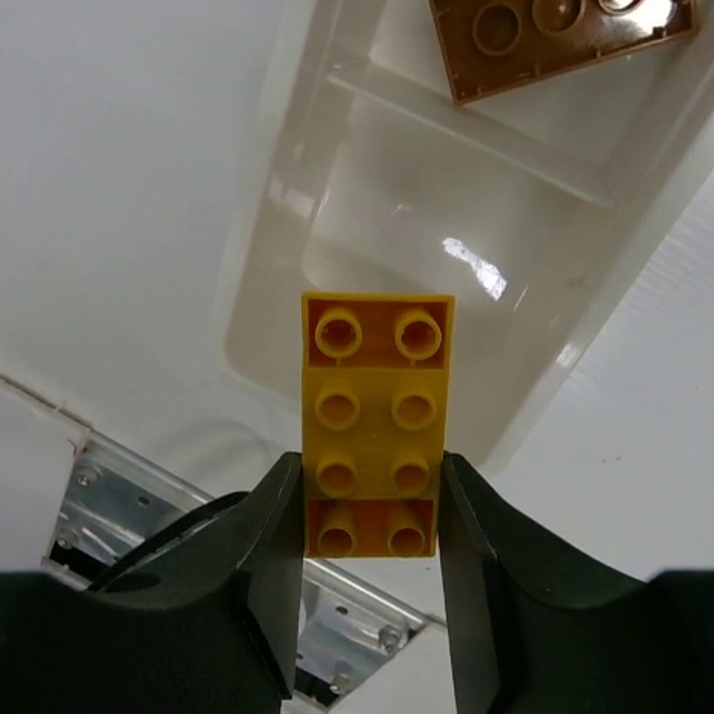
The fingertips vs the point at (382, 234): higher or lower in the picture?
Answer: Lower
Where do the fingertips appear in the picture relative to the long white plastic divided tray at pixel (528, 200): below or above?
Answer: Below
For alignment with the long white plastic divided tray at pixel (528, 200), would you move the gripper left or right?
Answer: Right
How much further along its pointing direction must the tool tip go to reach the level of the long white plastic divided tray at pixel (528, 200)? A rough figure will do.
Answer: 9cm
